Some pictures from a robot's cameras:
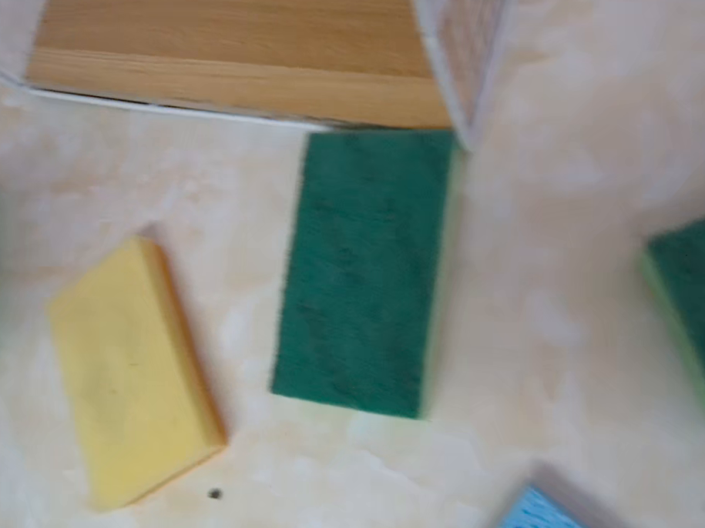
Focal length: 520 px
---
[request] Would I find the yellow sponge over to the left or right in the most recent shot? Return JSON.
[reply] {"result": "left"}
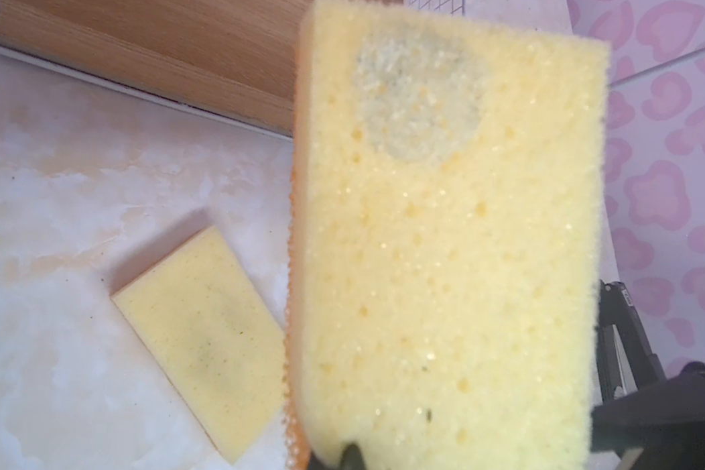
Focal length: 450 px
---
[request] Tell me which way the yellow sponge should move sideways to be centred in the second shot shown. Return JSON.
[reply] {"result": "right"}
